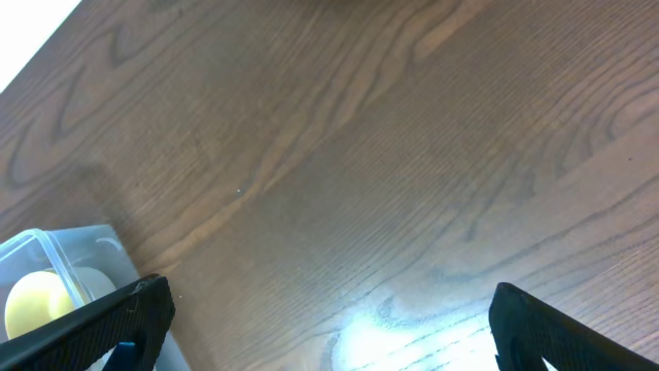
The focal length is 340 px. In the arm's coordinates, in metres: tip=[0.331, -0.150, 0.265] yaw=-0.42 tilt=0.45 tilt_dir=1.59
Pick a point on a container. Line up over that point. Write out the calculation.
Container: pixel (80, 253)
Going straight down, the gripper lands at: (378, 209)
Offset right in the image ≈ -0.340 m
Offset up in the image ≈ -0.053 m
Image right, in the arm's axes = (cos(yaw), sin(yaw)) = (cos(-0.42), sin(-0.42)) = (0.913, -0.408)
Image up, in the arm's axes = (-sin(yaw), cos(yaw)) = (0.408, 0.913)
Move = offset right · image right + offset up · image up = -0.340 · (0.913, -0.408) + (-0.053) · (0.408, 0.913) = (-0.332, 0.090) m
Goal = tip + move = (0.331, -0.150) + (-0.332, 0.090) = (-0.001, -0.060) m
Distance to move = √((-0.332)² + 0.090²) = 0.344 m
Already lined up (within 0.02 m)? 0.344 ≥ 0.02, so no
